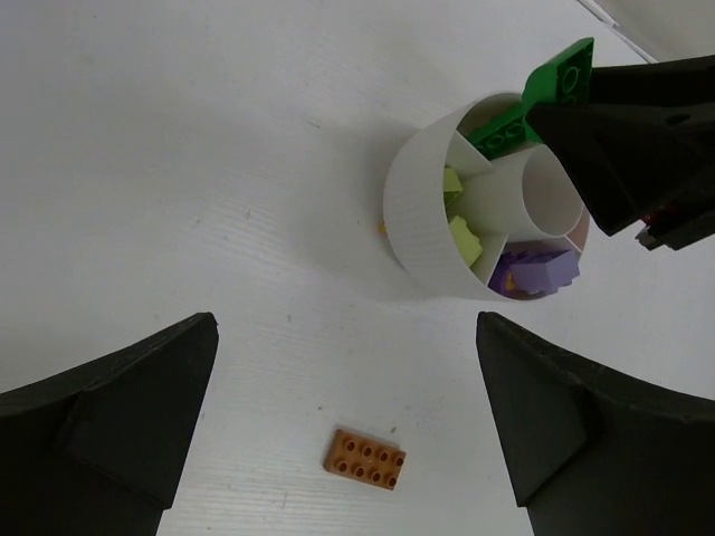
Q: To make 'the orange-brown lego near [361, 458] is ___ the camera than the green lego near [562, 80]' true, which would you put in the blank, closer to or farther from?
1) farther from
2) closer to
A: 1) farther from
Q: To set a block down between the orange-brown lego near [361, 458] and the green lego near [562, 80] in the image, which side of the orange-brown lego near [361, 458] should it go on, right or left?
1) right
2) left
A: 1) right
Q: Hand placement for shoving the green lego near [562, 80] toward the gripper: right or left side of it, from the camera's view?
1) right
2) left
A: 1) right
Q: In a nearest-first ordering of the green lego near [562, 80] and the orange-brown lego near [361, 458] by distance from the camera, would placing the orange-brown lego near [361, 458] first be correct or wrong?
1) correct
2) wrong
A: 2) wrong
